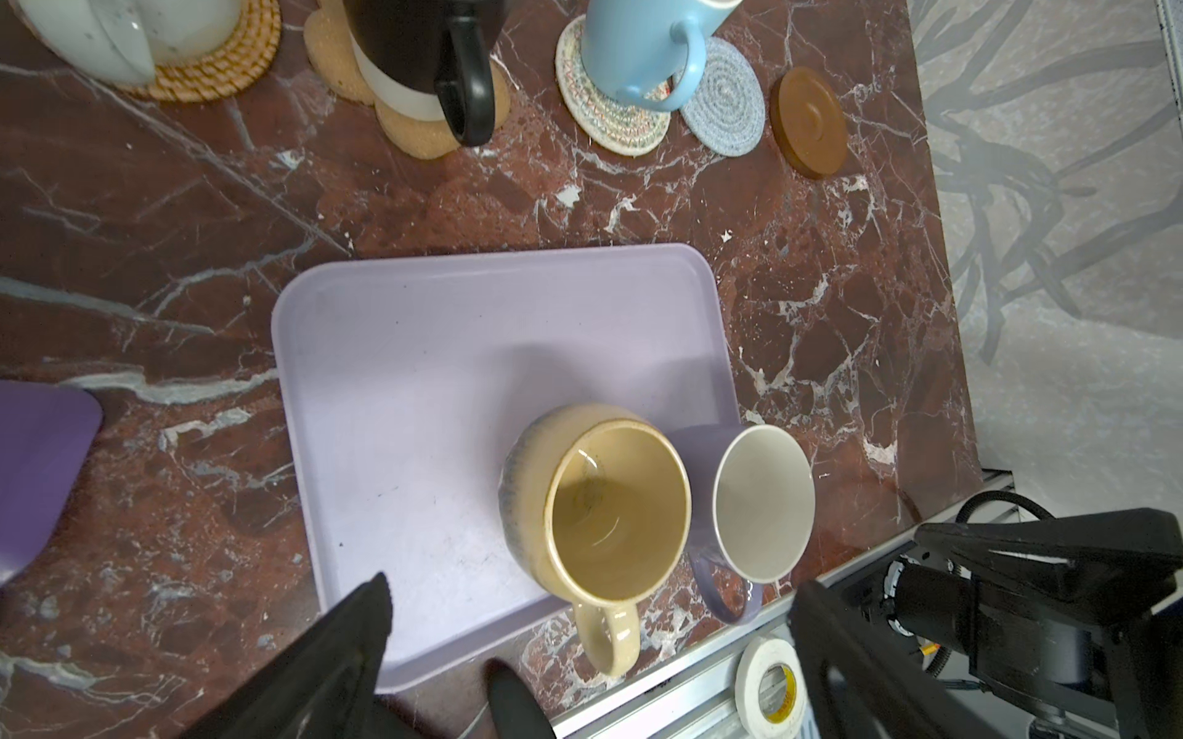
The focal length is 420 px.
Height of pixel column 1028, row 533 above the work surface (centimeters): 19.3
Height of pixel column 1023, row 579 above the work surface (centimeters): 18.4
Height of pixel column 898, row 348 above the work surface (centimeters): 0.0
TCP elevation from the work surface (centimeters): 18.7
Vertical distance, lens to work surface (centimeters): 27.6
